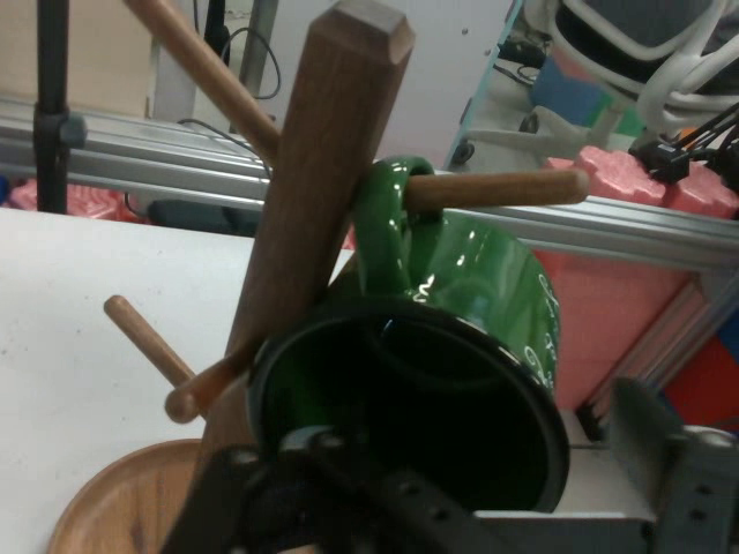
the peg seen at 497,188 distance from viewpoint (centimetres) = 18.5
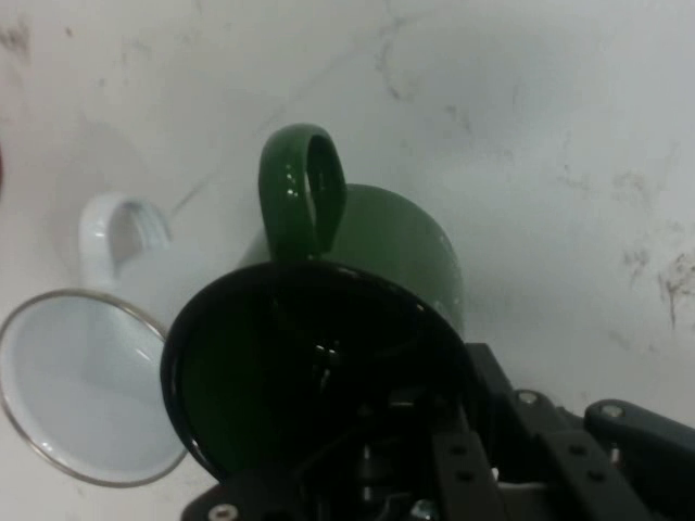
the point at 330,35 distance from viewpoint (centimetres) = 27.1
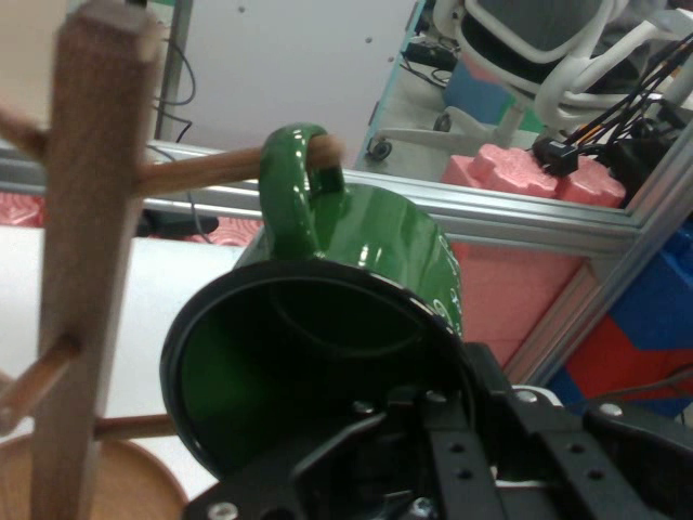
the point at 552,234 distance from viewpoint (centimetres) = 102.4
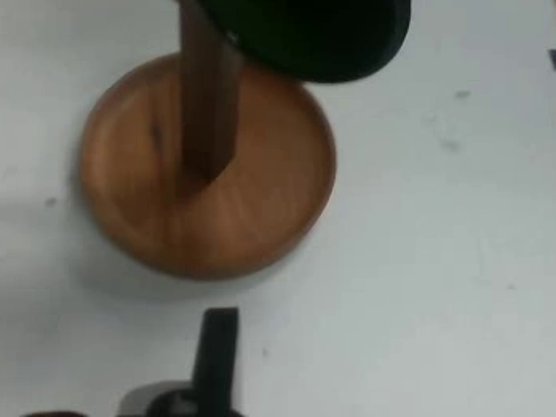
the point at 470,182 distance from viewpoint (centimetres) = 59.1
